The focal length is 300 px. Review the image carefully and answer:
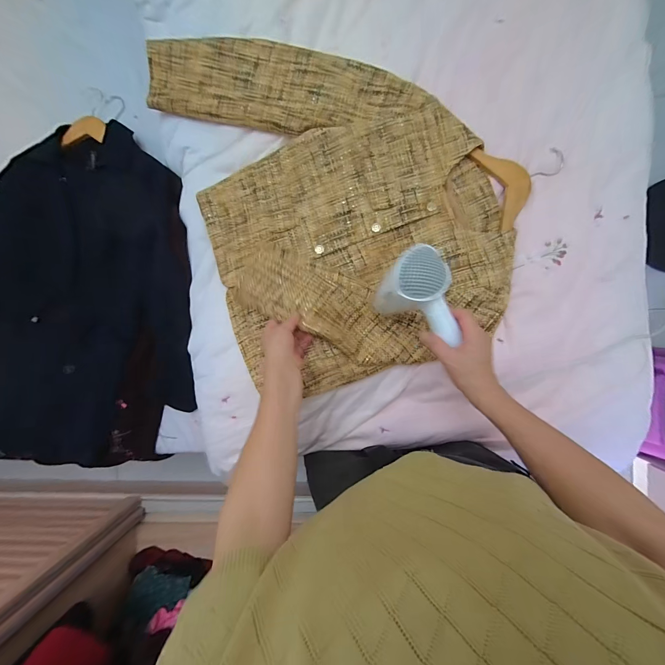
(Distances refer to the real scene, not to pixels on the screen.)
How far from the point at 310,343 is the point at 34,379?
69.2cm

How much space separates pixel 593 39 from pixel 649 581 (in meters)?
0.815

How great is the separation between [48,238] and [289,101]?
0.616 metres

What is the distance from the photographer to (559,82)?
1.768 feet

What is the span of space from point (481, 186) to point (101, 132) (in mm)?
810

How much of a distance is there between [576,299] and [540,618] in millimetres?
566

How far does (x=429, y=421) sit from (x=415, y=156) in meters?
0.492

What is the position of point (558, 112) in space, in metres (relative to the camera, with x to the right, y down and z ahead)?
(0.401, -0.390, 0.540)

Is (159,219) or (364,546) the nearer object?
(364,546)

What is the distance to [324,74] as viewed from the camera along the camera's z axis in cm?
53.0

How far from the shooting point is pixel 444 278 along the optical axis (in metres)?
0.378

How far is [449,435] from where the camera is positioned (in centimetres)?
57.9

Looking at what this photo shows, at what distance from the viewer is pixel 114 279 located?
2.195 feet

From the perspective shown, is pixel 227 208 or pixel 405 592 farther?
pixel 227 208

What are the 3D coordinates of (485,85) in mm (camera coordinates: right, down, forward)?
(283, -456, 561)

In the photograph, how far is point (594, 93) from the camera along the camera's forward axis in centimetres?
52.6

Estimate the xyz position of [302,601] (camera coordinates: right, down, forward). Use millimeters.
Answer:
(-19, 168, 190)

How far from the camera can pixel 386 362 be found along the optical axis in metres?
0.555

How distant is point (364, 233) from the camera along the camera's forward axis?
0.558 metres

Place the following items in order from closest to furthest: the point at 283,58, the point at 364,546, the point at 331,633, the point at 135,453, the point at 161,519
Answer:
the point at 331,633 → the point at 364,546 → the point at 283,58 → the point at 135,453 → the point at 161,519

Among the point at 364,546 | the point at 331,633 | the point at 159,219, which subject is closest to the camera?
the point at 331,633

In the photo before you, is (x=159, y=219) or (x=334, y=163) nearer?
(x=334, y=163)

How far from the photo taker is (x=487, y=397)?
0.376 m
